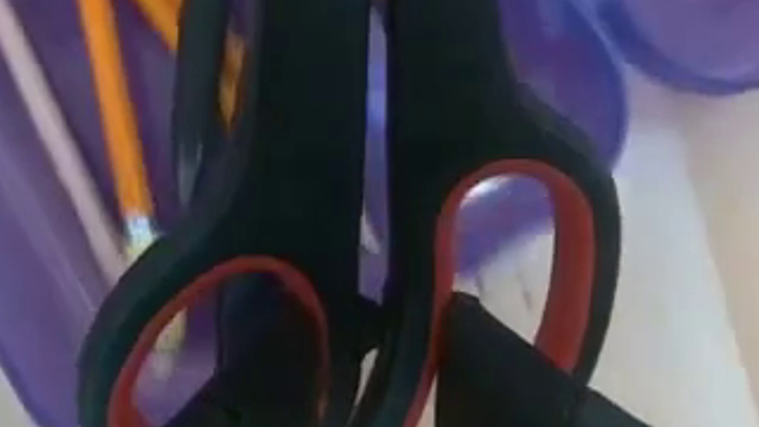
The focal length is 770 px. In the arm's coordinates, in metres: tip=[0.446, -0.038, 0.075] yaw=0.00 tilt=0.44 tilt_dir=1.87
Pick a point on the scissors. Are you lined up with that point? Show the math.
Scissors: pixel (271, 224)
Where the gripper would land: (365, 322)
Error right in the picture ≈ -0.010 m
Error up in the picture ≈ 0.014 m
Picture right, in the arm's axes = (cos(yaw), sin(yaw)) = (cos(0.00), sin(0.00)) = (1.000, 0.000)
Picture up, in the arm's axes = (-sin(yaw), cos(yaw)) = (0.000, 1.000)
Move = error right × picture right + error up × picture up = -0.010 × (1.000, 0.000) + 0.014 × (0.000, 1.000) = (-0.010, 0.014) m
Goal = tip + move = (0.446, -0.038) + (-0.010, 0.014) = (0.436, -0.024) m
Length of the move = √((-0.010)² + 0.014²) = 0.017 m
Lined up (within 0.02 m)? 0.017 < 0.02, so yes
